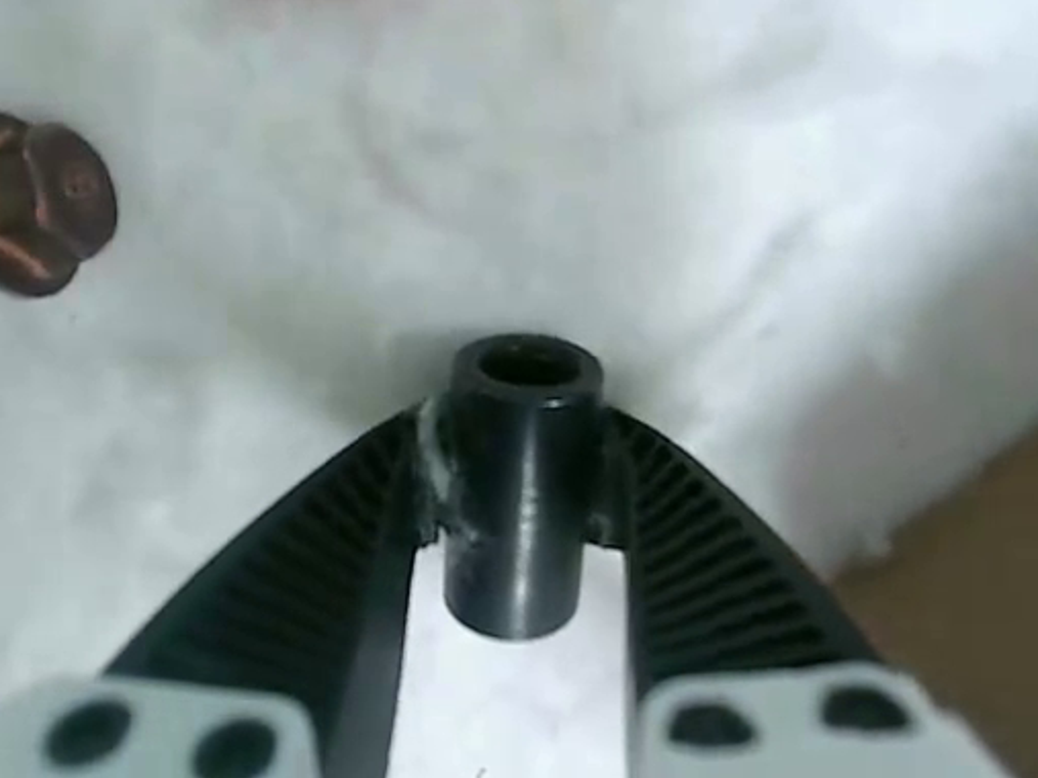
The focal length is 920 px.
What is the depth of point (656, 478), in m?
0.113
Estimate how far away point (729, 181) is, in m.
0.119
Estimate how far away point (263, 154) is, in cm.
11.8
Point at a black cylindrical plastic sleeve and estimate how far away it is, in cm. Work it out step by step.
Location: (523, 506)
Endpoints: (523, 336), (523, 639)
Apparent size = 639 - 336 = 303 px
Real size ≈ 4.1 cm
Depth = focal length · real size / apparent size = 920 · 4.1 / 303 = 12.4 cm
